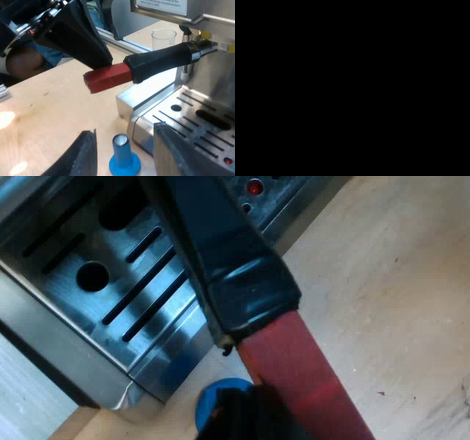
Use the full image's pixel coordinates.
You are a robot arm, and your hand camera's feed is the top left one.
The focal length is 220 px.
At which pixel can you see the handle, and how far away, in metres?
[161, 62], 0.238 metres

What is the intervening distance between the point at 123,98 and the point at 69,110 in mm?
136

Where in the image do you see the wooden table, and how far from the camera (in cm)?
(55, 110), 49.2 cm

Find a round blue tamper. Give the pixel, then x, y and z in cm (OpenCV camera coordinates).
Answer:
(123, 159), at (0.4, 9.8, 32.8)

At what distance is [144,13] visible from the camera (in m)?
0.260

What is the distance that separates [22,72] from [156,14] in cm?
107.0

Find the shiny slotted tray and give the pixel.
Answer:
[194,117]

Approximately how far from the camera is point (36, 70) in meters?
1.205

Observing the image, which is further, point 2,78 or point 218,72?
point 2,78

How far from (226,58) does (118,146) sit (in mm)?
203

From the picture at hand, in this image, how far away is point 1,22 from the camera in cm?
15.2

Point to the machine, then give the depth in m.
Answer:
(216, 77), 0.359 m

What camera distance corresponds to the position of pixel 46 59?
1228 mm

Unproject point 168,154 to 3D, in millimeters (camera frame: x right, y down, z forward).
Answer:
(21, 28, 99)

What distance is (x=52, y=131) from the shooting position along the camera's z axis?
442 mm

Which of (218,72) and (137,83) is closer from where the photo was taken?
(137,83)

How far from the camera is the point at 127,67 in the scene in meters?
0.229

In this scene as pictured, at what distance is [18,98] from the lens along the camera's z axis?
538 mm

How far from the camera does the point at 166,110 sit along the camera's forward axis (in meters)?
0.374

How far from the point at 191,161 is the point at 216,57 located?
298 mm

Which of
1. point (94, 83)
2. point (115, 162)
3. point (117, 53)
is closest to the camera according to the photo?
point (94, 83)

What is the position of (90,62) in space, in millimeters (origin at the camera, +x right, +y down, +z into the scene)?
(-32, -31, 231)
